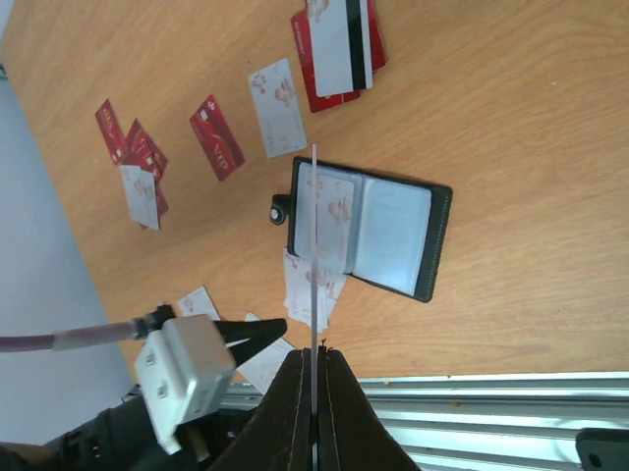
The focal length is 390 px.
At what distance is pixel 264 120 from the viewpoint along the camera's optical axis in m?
0.393

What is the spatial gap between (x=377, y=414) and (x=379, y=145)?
0.279 metres

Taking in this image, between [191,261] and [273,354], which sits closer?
[273,354]

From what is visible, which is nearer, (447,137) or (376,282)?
(447,137)

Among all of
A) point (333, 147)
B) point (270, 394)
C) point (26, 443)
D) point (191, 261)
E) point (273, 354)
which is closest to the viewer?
point (270, 394)

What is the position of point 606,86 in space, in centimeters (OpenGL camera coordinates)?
(17.9, 8.9, -23.2)

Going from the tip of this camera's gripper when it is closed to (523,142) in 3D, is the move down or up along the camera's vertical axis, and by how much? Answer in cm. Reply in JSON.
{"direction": "up", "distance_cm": 9.6}

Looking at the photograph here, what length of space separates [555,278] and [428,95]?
164mm

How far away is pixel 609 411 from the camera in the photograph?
279 mm

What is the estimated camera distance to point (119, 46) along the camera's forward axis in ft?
1.659

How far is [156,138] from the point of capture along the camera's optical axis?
50.9 centimetres

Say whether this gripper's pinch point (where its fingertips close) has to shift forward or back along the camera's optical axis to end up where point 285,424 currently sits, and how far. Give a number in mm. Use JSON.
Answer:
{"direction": "back", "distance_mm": 35}

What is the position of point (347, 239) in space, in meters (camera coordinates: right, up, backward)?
(0.033, -0.007, -0.355)

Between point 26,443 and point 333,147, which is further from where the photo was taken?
point 26,443

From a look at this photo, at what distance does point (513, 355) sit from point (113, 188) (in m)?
0.590

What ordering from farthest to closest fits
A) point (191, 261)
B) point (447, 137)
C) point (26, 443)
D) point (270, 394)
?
1. point (26, 443)
2. point (191, 261)
3. point (447, 137)
4. point (270, 394)

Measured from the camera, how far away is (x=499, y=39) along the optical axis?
25.8cm

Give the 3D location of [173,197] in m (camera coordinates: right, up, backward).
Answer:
(-0.187, 0.047, -0.522)

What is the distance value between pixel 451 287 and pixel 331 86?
7.85 inches

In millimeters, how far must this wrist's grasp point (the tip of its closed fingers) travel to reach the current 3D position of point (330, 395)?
27

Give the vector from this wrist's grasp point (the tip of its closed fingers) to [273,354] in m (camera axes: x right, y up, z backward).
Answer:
(-0.048, -0.119, -0.386)

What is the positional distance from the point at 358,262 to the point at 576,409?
20.4 cm

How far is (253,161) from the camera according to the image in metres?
0.419

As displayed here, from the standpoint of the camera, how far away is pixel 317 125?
0.359 m

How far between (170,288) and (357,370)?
32.4 cm

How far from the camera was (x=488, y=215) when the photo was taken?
0.292m

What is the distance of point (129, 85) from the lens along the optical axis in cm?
51.5
